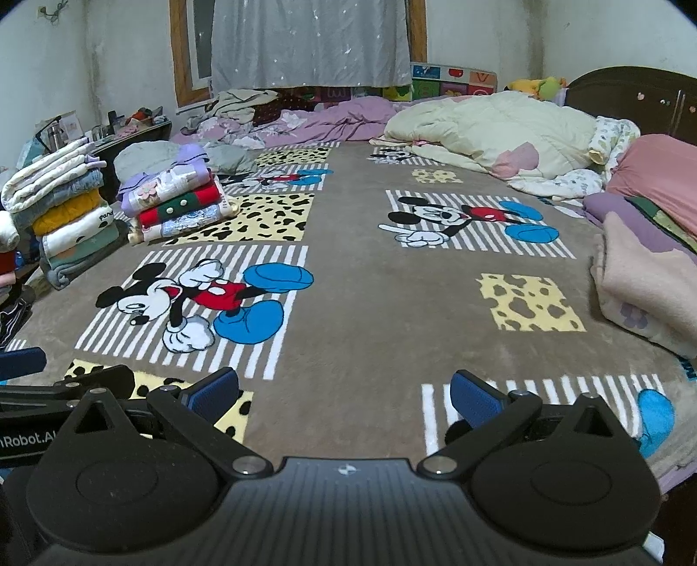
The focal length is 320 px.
Say the depth of the point at (x=328, y=15).
A. 1.277 meters
B. 0.132 meters
C. 0.281 meters
D. 0.599 meters
Answer:
A
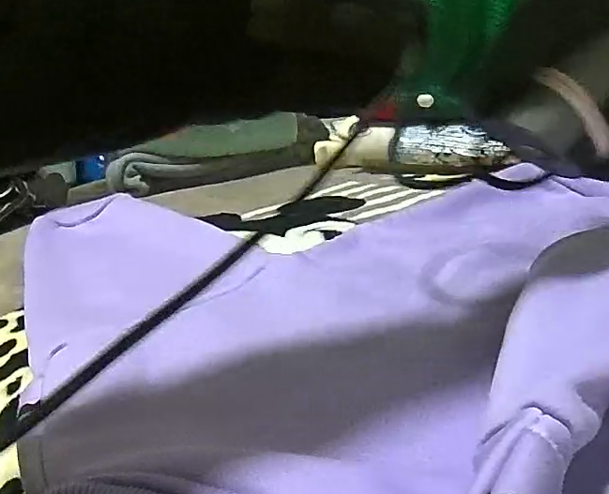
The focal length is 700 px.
Say the depth of the point at (x=157, y=200).
A. 1.024 meters
B. 1.551 meters
C. 0.675 meters
Answer:
C
